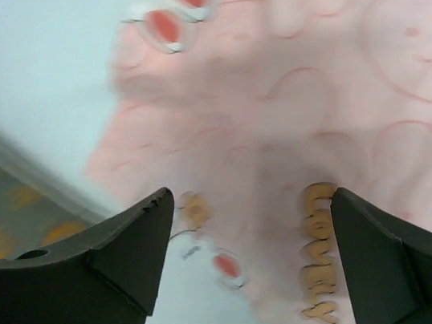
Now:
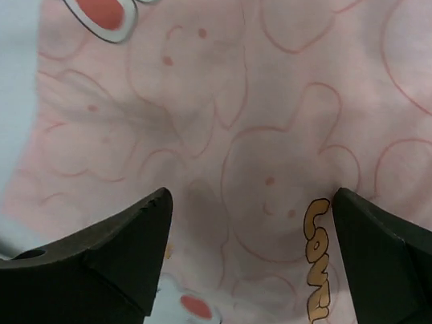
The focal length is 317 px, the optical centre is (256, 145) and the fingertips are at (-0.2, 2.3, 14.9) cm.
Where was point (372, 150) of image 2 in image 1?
[369, 134]
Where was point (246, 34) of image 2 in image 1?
[271, 41]
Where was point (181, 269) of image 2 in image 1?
[218, 229]
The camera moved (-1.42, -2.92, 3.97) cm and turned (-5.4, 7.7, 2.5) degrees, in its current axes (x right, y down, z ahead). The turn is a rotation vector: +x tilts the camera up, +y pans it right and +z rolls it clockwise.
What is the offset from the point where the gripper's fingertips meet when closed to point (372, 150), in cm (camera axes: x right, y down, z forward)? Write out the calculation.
In image 1: (369, 134)
Lens distortion: small
Without the rotation = (369, 134) rotated by (5.4, -7.7, -2.5) degrees = (322, 101)
Parallax in x = 322 − 372 = -50 px
Pixels from centre = 322 − 256 = 66 px
Depth = (focal length × move right − pixels from centre × move ahead) / parallax = (317 × (-1.42) − 66 × 3.97) / (-50) = (-450.14 − 262.02) / (-50) = -712.16 / (-50) = 14.2 cm
Right of the camera = (x − centre x) × depth / focal length = (372 − 256) × 14.2 / 317 = 5.2 cm
Down from the camera = (y − centre y) × depth / focal length = (150 − 145) × 14.2 / 317 = 0.2 cm
Offset = (right, down, depth) − fingertips = (5.2, 0.2, 14.2) − (-0.2, 2.3, 14.9) = (5.4, -2.1, -0.7) cm
Between the fingers? no
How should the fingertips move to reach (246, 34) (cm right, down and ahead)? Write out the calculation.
In image 1: (271, 41)
Lens distortion: small
Without the rotation = (271, 41) rotated by (5.4, -7.7, -2.5) degrees = (223, 7)
Parallax in y = 7 − 34 = -27 px
Pixels from centre = 7 − 145 = -138 px
Depth = (focal length × move down − pixels from centre × move ahead) / parallax = (317 × (-2.92) − (-138) × 3.97) / (-27) = (-925.64 − (-547.86)) / (-27) = -377.78 / (-27) = 14.0 cm
Right of the camera = (x − centre x) × depth / focal length = (246 − 256) × 14.0 / 317 = -0.4 cm
Down from the camera = (y − centre y) × depth / focal length = (34 − 145) × 14.0 / 317 = -4.9 cm
Offset = (right, down, depth) − fingertips = (-0.4, -4.9, 14.0) − (-0.2, 2.3, 14.9) = (-0.2, -7.2, -0.9) cm
Between the fingers? no
